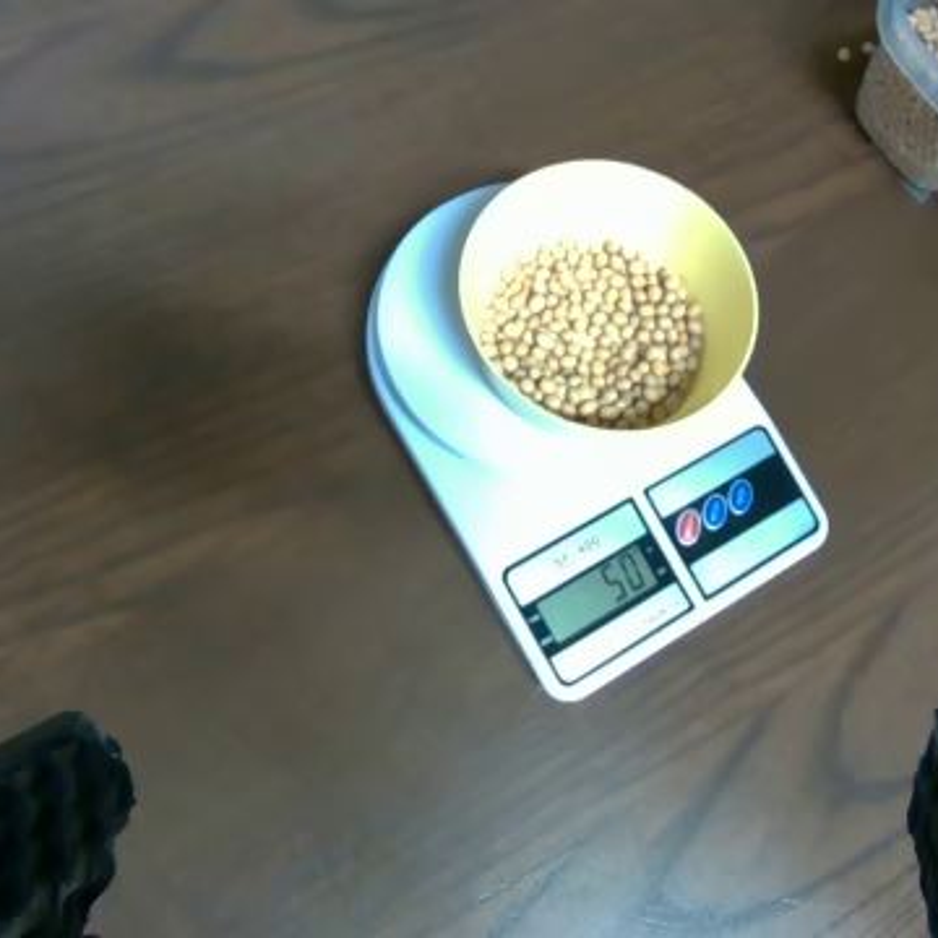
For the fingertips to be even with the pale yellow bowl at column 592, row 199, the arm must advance 30cm.
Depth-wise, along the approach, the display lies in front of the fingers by 23cm.
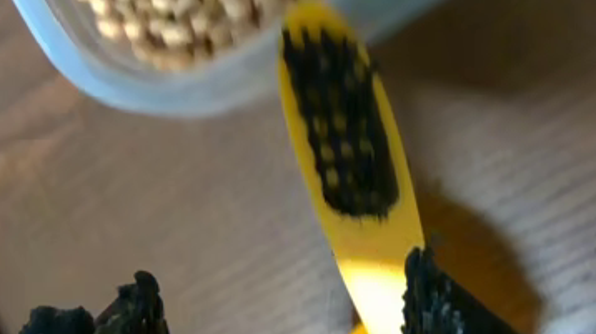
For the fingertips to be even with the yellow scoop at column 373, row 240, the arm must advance 2cm.
